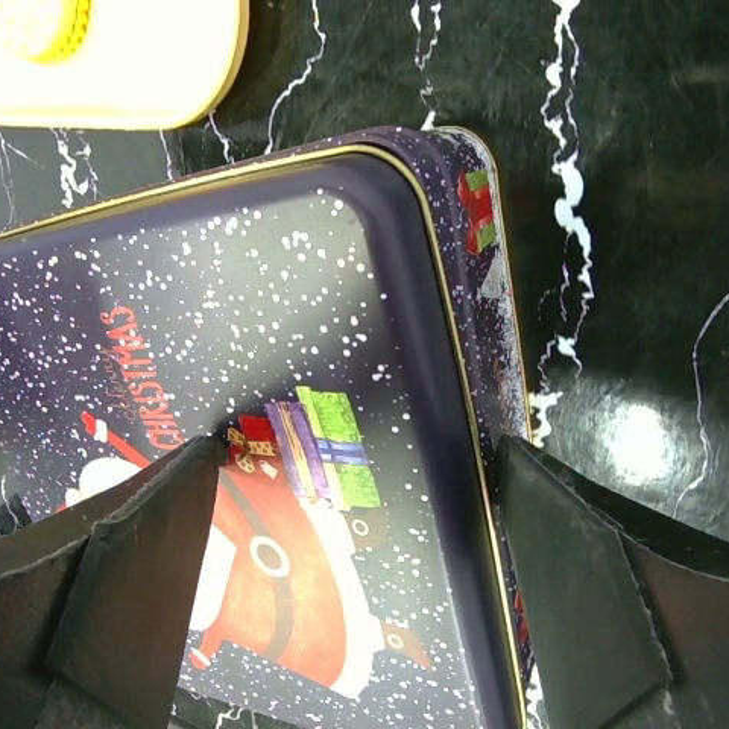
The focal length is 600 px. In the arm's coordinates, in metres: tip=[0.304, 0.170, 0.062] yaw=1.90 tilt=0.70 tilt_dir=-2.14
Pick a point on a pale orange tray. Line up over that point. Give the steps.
Pale orange tray: at (84, 64)
Spot straight below the gripper: (354, 448)
Gap right in the picture: about -0.130 m
Gap up in the picture: about 0.102 m
Picture right, in the arm's axes = (cos(yaw), sin(yaw)) = (cos(1.90), sin(1.90)) = (-0.323, 0.946)
Picture up, in the arm's axes = (-sin(yaw), cos(yaw)) = (-0.946, -0.323)
Move = gap right * picture right + gap up * picture up = -0.130 * (-0.323, 0.946) + 0.102 * (-0.946, -0.323) = (-0.055, -0.156) m
Goal = tip + move = (0.304, 0.170) + (-0.055, -0.156) = (0.249, 0.014) m
Distance to move = sqrt((-0.055)^2 + (-0.156)^2) = 0.165 m
Already lined up (within 0.02 m)? 0.165 >= 0.02, so no
